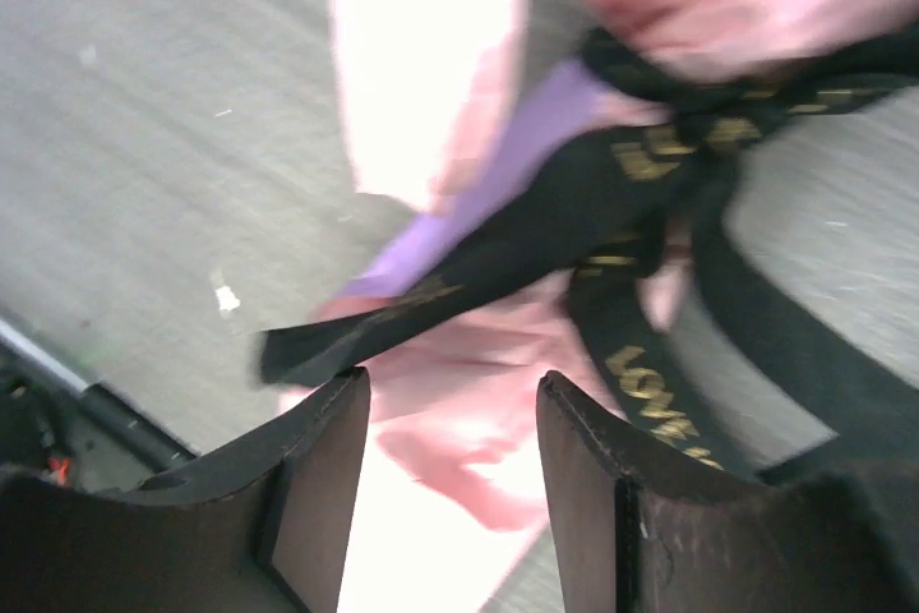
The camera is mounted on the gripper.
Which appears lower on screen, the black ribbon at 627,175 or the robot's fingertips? The robot's fingertips
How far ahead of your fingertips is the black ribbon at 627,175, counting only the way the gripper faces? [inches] 0.6 in
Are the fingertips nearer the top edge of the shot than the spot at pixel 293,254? Nope
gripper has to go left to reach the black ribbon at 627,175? Nope
